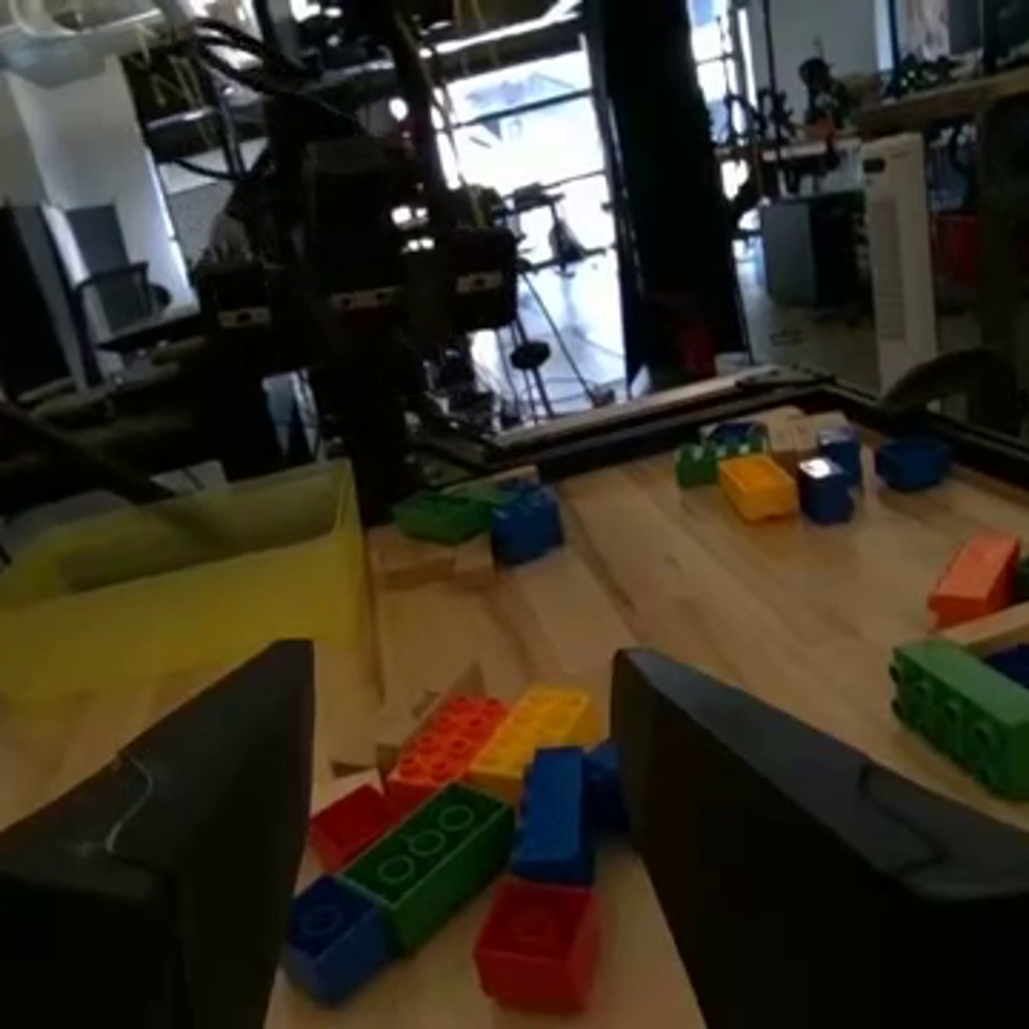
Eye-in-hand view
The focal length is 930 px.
check: width of the green brick seen at <438, 858> < 20 millimetres?
Answer:
no
Which of the two, the yellow block seen at <553, 718> or the green brick seen at <438, 858>, is further from the camera?
Answer:
yellow block
